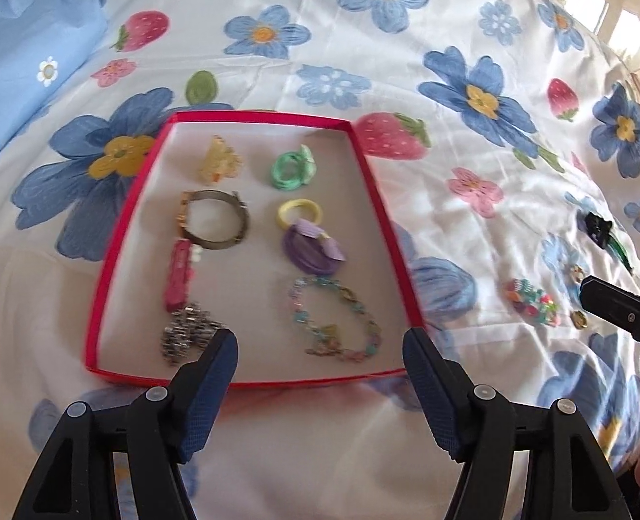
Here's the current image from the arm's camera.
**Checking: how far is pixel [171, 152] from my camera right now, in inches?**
11.0 in

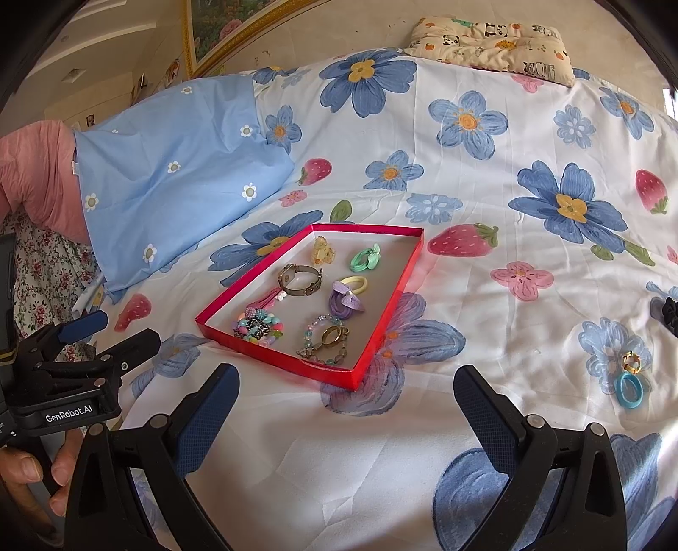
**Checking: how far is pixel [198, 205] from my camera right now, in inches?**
22.3 in

